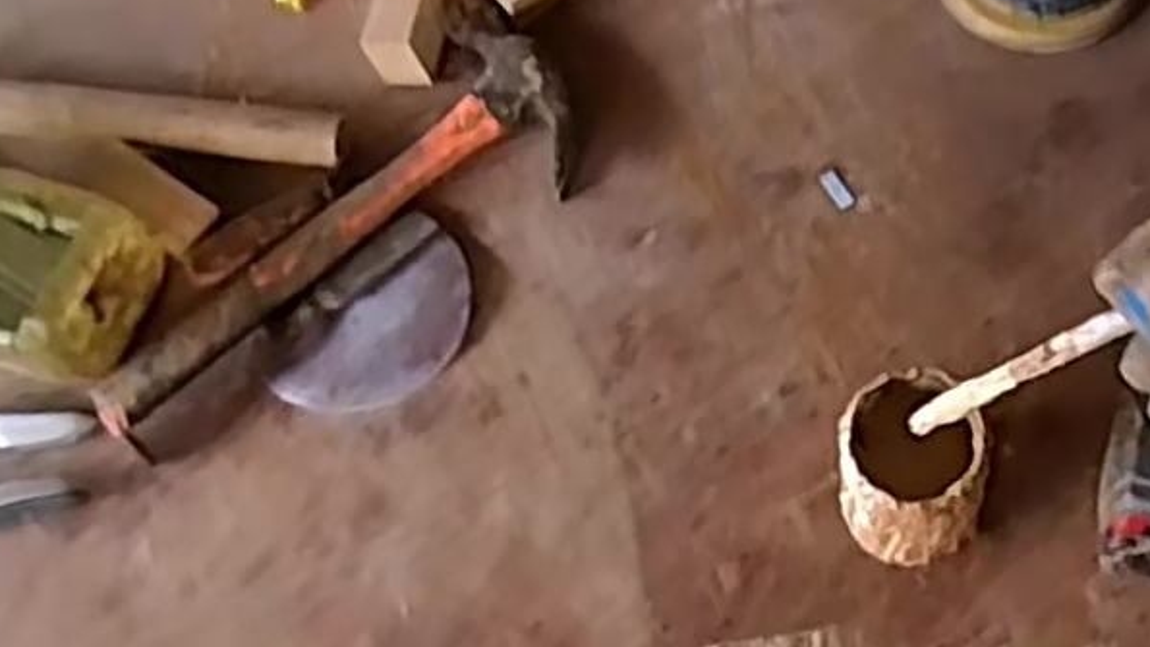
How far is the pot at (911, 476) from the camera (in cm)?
61.7
